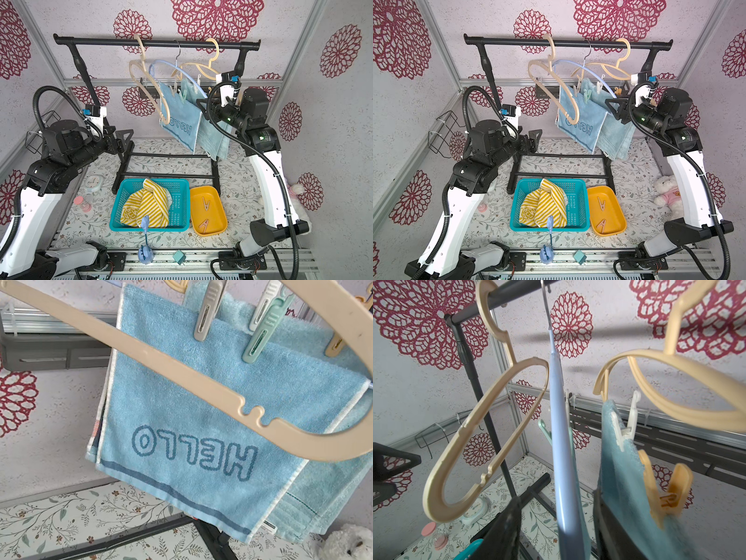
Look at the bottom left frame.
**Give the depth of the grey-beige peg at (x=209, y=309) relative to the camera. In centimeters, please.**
30.1cm

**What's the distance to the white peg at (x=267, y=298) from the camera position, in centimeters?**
29.7cm

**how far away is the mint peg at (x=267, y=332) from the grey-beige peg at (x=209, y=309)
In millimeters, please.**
63mm

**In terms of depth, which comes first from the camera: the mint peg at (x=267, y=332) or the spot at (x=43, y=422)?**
The mint peg at (x=267, y=332)

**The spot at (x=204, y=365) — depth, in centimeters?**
32.6cm

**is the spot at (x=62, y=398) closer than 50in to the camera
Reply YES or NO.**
YES

